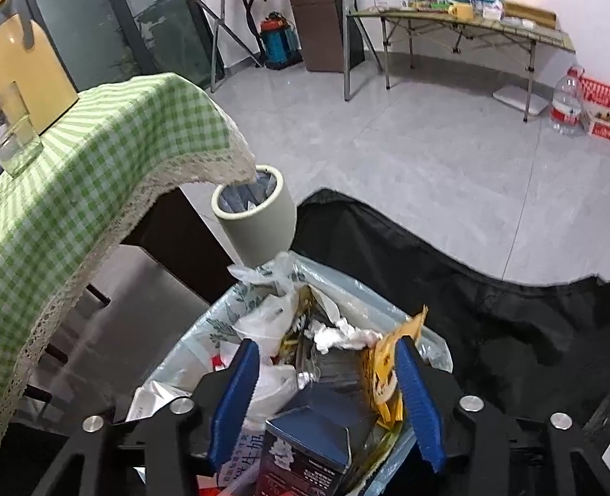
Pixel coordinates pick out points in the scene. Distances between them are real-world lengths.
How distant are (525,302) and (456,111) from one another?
146.0cm

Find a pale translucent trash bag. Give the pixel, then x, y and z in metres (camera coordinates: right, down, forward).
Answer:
(191, 343), at (-0.108, 0.088, 0.274)

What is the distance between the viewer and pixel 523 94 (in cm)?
132.8

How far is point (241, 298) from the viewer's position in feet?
0.985

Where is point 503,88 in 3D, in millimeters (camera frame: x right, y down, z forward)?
(1123, -952, 1402)

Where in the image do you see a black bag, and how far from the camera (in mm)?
[509,313], 270 mm

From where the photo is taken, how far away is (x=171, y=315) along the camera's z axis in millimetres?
1033

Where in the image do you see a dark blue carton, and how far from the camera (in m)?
(310, 456), 0.165 m

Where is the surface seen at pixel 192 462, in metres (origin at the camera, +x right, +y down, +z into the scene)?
(-0.027, 0.048, 0.057)

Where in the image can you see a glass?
(6, 138)

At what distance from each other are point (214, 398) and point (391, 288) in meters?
0.337

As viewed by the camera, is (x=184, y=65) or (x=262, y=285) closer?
(x=262, y=285)

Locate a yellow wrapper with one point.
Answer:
(390, 365)

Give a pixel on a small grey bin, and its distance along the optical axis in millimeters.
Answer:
(258,219), 807 millimeters

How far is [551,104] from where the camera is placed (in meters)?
1.241

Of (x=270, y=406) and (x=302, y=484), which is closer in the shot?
(x=302, y=484)

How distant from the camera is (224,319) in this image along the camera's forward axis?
292mm

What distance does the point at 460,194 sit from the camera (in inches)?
40.90

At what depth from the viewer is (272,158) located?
4.713ft

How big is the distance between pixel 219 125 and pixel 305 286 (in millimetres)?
187

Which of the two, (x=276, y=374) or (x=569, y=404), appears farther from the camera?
(x=276, y=374)

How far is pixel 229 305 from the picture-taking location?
0.293m

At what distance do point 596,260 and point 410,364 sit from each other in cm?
113.6
